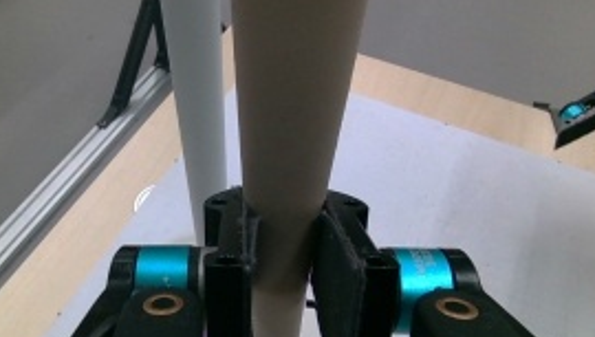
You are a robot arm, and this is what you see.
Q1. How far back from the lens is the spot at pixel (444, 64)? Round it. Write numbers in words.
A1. One hundred sixty-five centimetres.

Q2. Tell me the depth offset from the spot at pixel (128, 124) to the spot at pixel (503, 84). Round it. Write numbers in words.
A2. Twenty-two centimetres.

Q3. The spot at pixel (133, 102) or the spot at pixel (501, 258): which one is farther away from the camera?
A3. The spot at pixel (133, 102).

